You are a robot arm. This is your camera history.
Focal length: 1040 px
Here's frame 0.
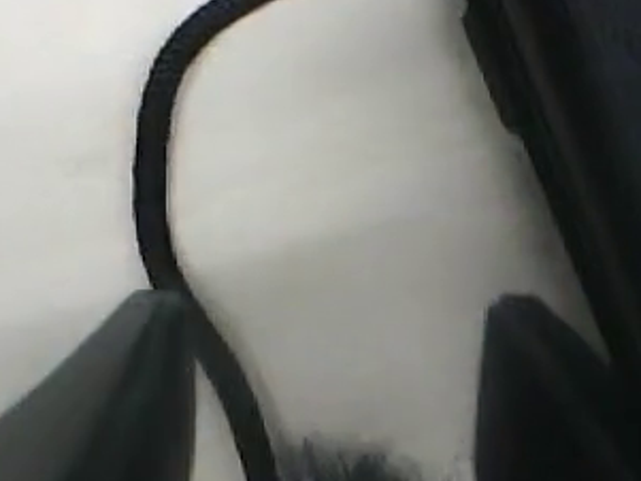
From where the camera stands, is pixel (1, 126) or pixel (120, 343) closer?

pixel (120, 343)

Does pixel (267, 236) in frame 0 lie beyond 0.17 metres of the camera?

yes

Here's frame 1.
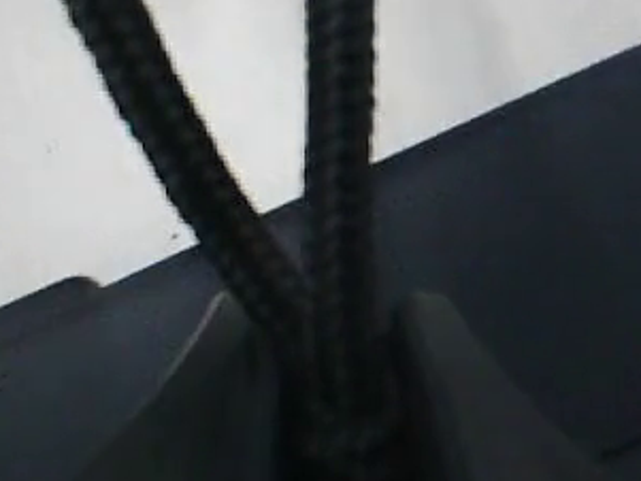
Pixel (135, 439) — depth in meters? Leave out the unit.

0.084

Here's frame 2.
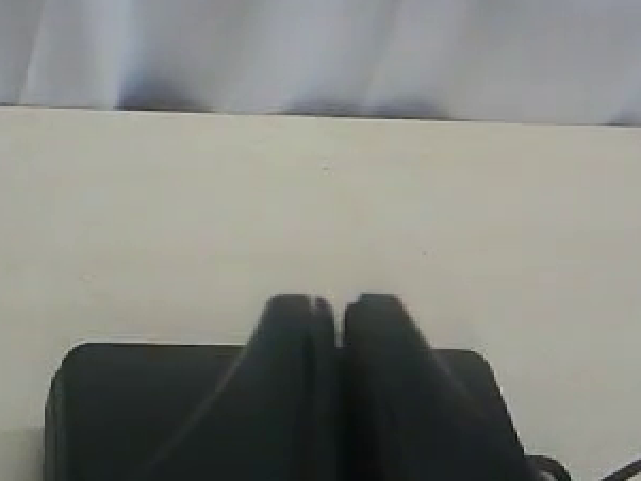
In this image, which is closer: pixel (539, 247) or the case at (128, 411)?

case at (128, 411)

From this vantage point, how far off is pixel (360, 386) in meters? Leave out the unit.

0.096

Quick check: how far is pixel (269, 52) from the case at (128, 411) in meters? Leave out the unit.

0.332

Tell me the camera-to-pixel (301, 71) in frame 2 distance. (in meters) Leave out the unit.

0.732

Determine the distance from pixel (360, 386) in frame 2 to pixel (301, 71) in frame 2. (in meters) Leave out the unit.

0.650

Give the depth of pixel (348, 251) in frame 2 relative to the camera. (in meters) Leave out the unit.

0.662

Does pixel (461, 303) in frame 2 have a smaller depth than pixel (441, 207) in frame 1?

no

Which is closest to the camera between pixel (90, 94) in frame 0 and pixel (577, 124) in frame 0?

pixel (577, 124) in frame 0

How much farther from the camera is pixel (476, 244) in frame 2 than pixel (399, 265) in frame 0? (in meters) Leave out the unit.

0.480

